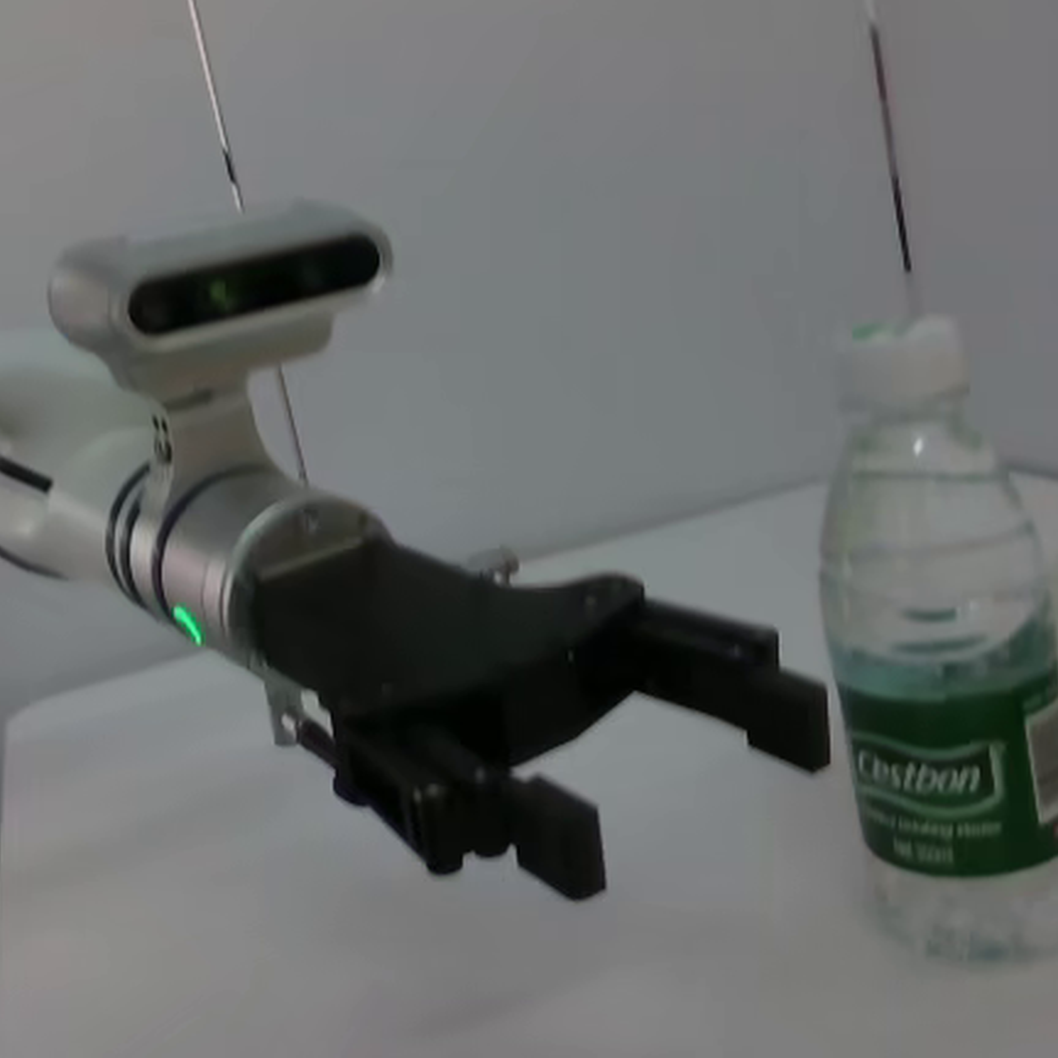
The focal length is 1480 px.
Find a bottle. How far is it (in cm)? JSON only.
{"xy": [951, 691], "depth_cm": 39.2}
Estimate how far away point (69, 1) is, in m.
0.784
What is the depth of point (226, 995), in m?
0.481
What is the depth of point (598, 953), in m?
0.458
